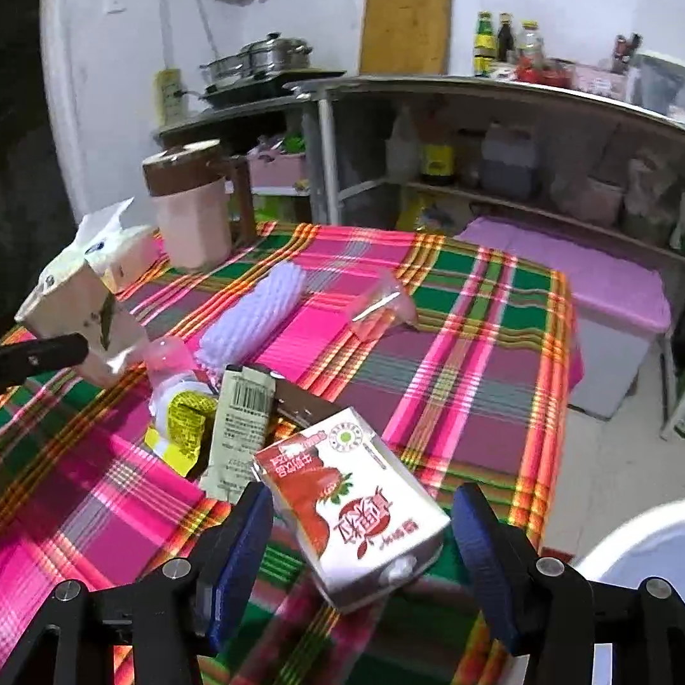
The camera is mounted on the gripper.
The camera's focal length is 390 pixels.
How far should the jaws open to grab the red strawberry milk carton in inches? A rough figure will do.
2 inches

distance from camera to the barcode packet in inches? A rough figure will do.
8 inches

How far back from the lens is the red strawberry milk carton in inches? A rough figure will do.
5 inches

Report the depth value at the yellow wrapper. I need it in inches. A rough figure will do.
8 inches

